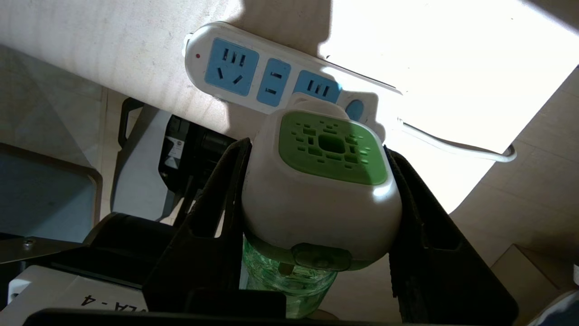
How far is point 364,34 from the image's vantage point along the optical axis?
23.3 cm

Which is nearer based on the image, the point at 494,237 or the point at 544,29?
the point at 544,29

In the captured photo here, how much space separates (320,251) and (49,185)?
1261 millimetres

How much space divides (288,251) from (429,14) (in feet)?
0.741

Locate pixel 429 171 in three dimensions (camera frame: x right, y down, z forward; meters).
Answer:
(0.136, 0.010, 0.286)

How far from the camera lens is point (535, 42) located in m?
0.233

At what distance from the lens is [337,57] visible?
24.1 centimetres

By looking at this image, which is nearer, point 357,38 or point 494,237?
point 357,38

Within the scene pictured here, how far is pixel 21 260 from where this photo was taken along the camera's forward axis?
0.959 feet

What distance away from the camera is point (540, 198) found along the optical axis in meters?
1.154

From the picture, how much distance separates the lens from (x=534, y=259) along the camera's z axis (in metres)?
1.193

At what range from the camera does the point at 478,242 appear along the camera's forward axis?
4.233ft

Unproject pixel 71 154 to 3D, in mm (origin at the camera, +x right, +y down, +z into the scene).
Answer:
(-817, -24, 1086)

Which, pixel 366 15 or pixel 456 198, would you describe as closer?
pixel 366 15

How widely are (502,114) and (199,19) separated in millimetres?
271

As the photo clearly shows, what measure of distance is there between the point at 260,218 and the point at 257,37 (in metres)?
0.181

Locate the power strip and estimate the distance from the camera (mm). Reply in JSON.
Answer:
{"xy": [235, 74], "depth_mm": 223}

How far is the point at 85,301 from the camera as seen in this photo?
280 mm
